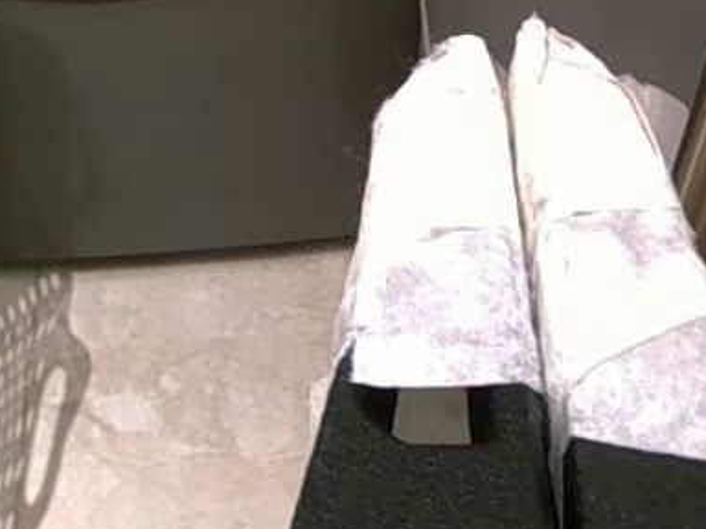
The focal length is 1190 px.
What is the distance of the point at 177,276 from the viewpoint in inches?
38.71

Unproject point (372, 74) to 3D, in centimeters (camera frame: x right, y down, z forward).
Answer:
(1.5, -13.9, 85.7)

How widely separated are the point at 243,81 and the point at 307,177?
11.4 centimetres

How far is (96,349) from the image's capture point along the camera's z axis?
3.077ft

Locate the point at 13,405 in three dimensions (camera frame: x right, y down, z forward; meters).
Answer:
(-0.247, 0.100, 0.904)

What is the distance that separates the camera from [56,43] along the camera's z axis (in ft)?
2.618

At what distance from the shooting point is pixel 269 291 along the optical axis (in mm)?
981

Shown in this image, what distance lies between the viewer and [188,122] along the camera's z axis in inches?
34.22

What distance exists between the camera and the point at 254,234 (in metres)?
0.971

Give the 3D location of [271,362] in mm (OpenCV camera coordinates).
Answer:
(-61, 73, 941)

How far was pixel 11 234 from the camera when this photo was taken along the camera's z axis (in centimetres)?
94.7

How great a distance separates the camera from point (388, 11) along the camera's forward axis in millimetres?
815

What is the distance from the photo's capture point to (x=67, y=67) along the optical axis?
81.6 cm
